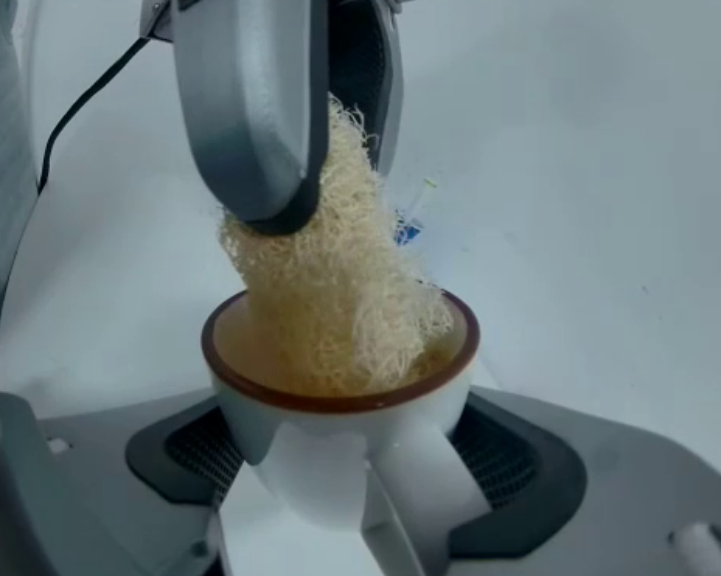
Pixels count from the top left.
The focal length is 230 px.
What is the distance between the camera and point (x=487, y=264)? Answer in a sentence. I'd say 42.3 cm.
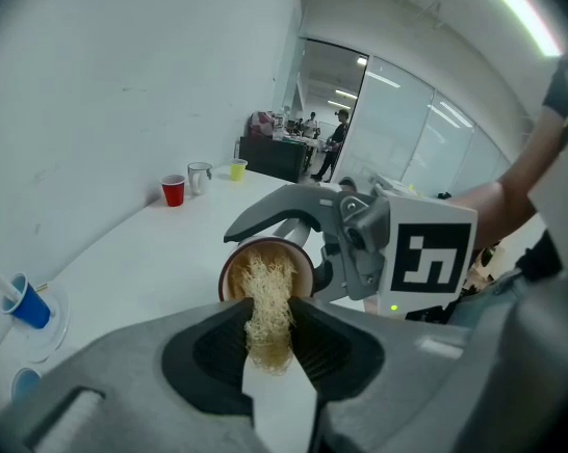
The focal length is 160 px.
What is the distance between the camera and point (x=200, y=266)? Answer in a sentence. I'd say 27.9 cm.
